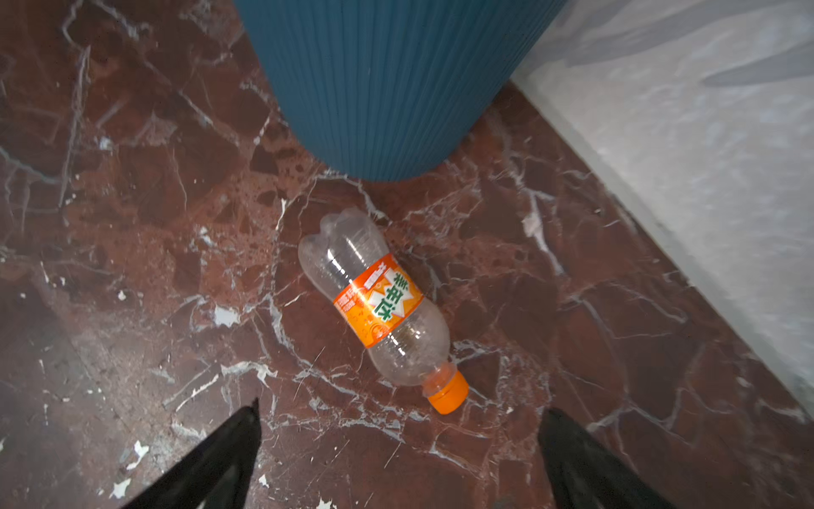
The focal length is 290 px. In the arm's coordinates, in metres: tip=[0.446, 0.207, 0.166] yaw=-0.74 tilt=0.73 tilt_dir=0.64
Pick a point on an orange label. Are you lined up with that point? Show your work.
Orange label: at (383, 295)
Going straight down, the gripper lands at: (364, 368)
Offset right in the image: about 0.008 m
Offset up in the image: about 0.049 m
Image right, in the arm's axes = (cos(yaw), sin(yaw)) = (cos(-0.74), sin(-0.74)) = (0.738, -0.674)
Image up, in the arm's axes = (-sin(yaw), cos(yaw)) = (0.674, 0.738)
Move = offset right * image right + offset up * image up = 0.008 * (0.738, -0.674) + 0.049 * (0.674, 0.738) = (0.039, 0.031) m
Goal = tip + move = (0.446, 0.207) + (0.039, 0.031) = (0.485, 0.238) m
Distance to move = sqrt(0.039^2 + 0.031^2) = 0.050 m
Lined up (within 0.02 m)? 0.050 >= 0.02, so no
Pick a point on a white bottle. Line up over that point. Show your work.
White bottle: at (349, 264)
Going straight down, the gripper lands at: (364, 368)
Offset right in the image: about -0.015 m
Offset up in the image: about 0.070 m
Image right, in the arm's axes = (cos(yaw), sin(yaw)) = (cos(-0.74), sin(-0.74)) = (0.738, -0.674)
Image up, in the arm's axes = (-sin(yaw), cos(yaw)) = (0.674, 0.738)
Move = offset right * image right + offset up * image up = -0.015 * (0.738, -0.674) + 0.070 * (0.674, 0.738) = (0.036, 0.062) m
Goal = tip + move = (0.446, 0.207) + (0.036, 0.062) = (0.482, 0.269) m
Distance to move = sqrt(0.036^2 + 0.062^2) = 0.072 m
Lined up before the move (within 0.02 m)? 0.072 >= 0.02, so no
